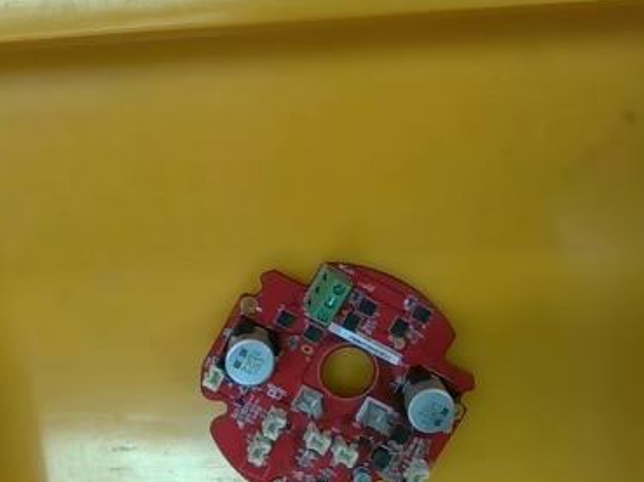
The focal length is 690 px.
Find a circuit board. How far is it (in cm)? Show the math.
Location: (337, 385)
Endpoints: (226, 327), (442, 447)
Apparent size = √((442 − 226)² + (447 − 327)²) = 247 px
True size ≈ 8.8 cm
Distance from the camera = focal length × true size / apparent size = 690 × 8.8 / 247 = 24.6 cm
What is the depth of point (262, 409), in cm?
23.8
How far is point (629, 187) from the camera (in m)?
0.226
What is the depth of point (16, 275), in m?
0.237
